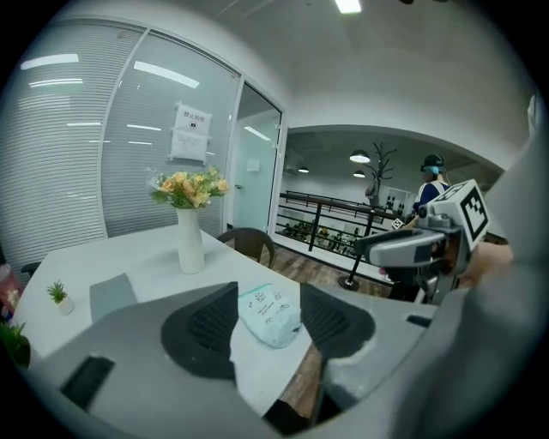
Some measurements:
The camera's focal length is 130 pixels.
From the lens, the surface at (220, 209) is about 1.35 meters away.
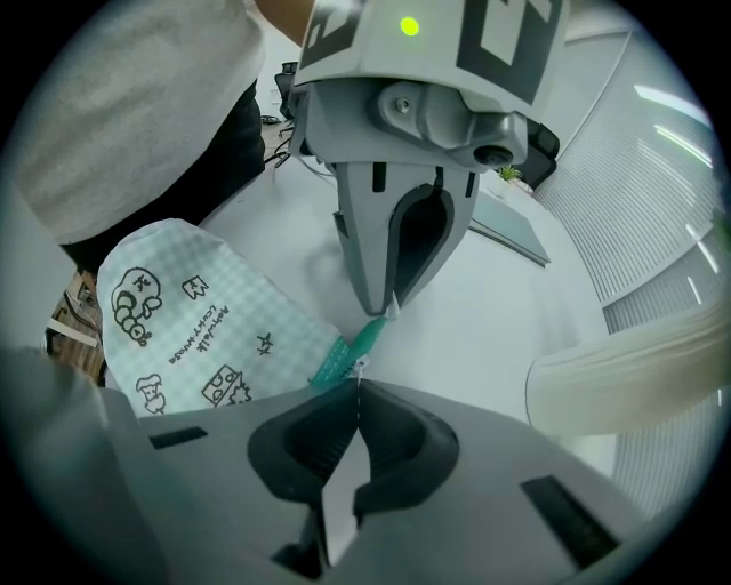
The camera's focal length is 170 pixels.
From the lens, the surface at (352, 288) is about 0.15 meters away.
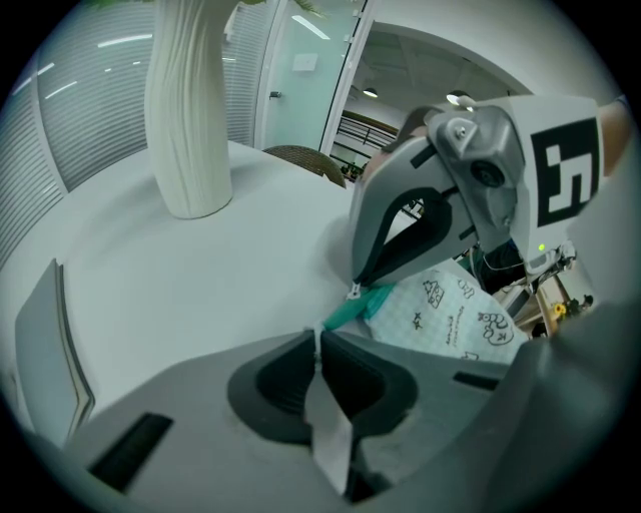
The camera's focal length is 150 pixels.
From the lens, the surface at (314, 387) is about 0.10 meters away.
